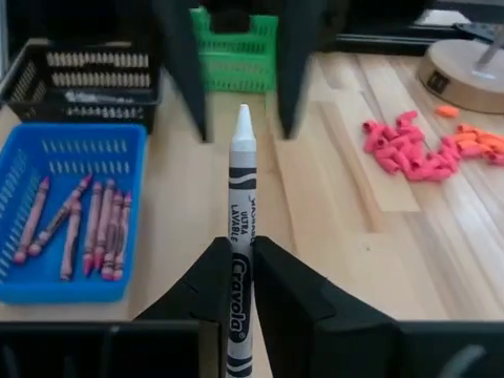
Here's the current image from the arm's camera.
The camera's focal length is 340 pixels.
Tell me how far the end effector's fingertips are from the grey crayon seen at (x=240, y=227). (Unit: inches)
0.4

